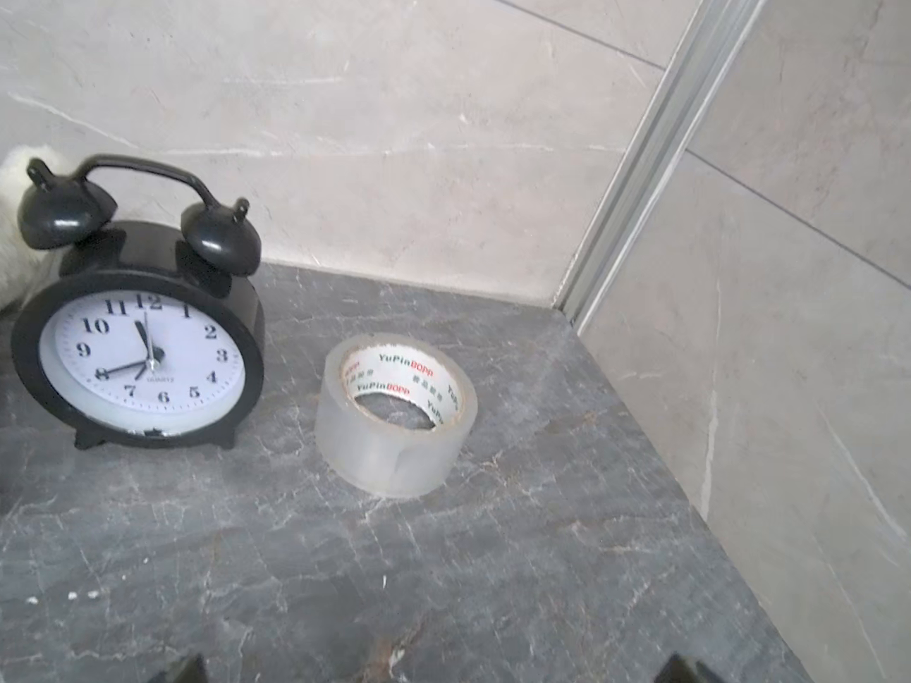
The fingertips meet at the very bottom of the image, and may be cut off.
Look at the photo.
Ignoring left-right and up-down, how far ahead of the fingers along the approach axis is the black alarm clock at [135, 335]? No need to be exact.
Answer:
Still 15 centimetres.
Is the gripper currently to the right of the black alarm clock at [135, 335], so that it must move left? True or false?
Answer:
True
